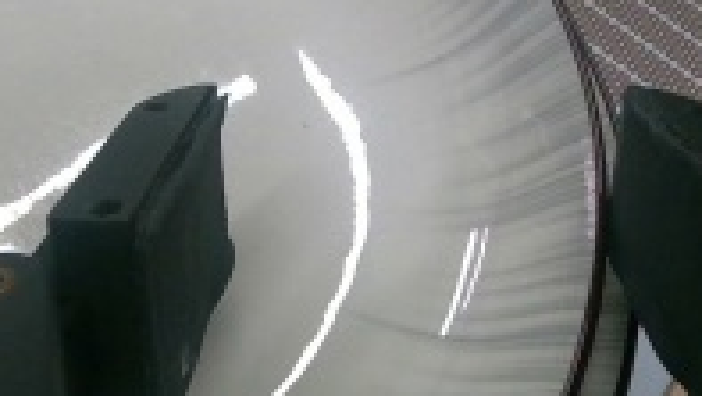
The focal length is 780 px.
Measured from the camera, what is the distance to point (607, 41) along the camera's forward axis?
0.19 meters

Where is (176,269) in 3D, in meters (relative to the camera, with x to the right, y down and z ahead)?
(-0.019, 0.008, 0.084)

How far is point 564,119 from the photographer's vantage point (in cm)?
12.7

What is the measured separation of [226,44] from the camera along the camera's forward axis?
0.554 feet

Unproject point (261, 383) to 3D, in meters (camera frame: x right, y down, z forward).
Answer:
(-0.014, 0.028, 0.121)

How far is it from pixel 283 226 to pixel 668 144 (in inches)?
2.86

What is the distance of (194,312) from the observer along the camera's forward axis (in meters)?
0.09

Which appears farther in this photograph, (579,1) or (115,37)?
(579,1)

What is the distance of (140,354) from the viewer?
0.08 metres

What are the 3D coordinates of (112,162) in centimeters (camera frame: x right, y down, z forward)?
(-2.6, -0.4, 8.5)

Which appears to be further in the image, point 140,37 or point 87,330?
point 140,37

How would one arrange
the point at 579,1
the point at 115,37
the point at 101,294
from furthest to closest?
the point at 579,1
the point at 115,37
the point at 101,294

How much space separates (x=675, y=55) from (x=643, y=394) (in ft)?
0.30

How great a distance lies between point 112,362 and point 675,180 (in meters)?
0.06

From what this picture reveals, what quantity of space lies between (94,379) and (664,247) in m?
0.07

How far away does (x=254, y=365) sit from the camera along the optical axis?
123 millimetres

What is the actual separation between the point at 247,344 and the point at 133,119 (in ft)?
0.15

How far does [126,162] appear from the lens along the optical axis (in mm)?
85

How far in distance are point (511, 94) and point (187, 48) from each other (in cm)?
7.3

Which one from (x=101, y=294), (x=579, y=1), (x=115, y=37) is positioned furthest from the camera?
(x=579, y=1)

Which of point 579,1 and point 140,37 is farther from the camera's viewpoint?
point 579,1

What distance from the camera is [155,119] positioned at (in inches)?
3.72

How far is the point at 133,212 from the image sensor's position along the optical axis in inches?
2.96
